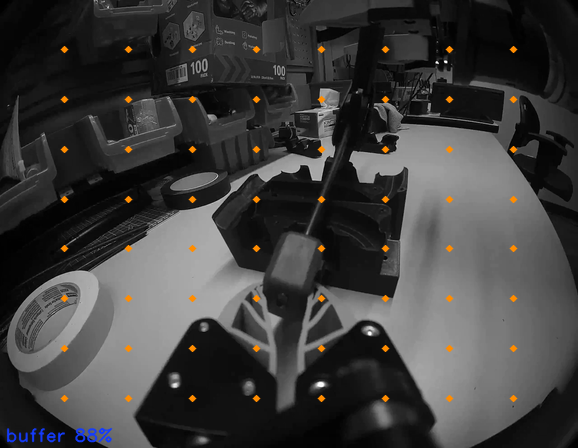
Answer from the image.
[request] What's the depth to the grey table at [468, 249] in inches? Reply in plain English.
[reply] I'd estimate 7.0 inches.
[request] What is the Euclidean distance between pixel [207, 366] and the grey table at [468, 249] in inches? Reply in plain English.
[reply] Somewhere around 8.7 inches.
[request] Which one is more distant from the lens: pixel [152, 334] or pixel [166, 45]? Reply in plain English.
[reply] Pixel [166, 45], it's more distant.
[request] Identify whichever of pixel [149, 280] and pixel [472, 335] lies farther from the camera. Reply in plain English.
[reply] It's pixel [149, 280].
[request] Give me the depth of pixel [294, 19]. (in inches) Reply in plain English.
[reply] Pixel [294, 19] sits about 24.1 inches away.
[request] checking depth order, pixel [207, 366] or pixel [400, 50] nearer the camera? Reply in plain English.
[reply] Pixel [207, 366] is closer to the camera.
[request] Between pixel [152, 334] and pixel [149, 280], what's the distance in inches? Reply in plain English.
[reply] It comes to 2.6 inches.
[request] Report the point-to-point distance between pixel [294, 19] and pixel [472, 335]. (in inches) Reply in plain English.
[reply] About 35.3 inches, straight-line.
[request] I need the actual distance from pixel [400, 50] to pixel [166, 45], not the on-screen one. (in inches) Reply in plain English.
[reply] roughly 13.0 inches
